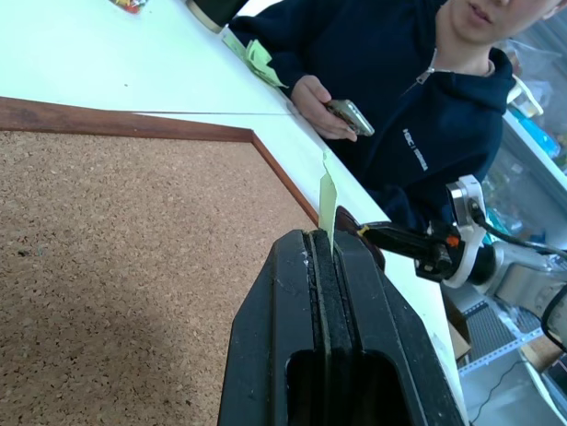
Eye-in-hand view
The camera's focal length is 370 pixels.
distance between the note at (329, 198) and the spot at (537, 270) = 0.36 m
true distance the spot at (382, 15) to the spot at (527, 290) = 0.55 m
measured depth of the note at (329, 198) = 0.10 m
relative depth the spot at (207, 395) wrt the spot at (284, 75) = -0.54 m
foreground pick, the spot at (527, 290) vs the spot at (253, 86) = the spot at (527, 290)
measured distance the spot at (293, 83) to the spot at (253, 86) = 0.15 m
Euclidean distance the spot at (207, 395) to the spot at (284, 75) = 0.64 m
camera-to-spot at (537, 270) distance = 0.37 m
